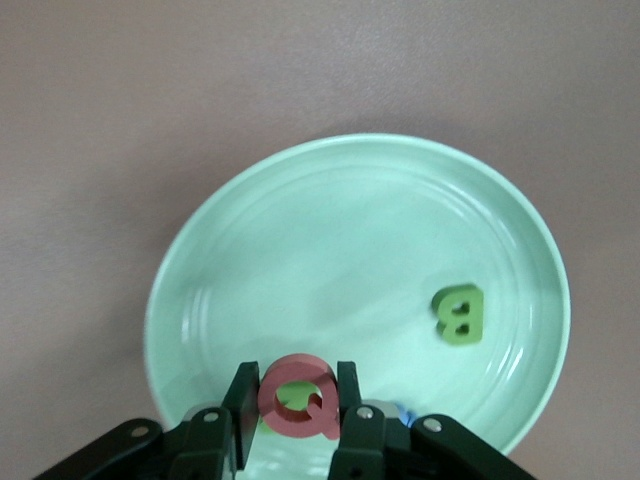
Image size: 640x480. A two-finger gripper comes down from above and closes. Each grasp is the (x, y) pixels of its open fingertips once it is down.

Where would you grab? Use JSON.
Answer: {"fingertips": [[452, 351], [467, 272]]}

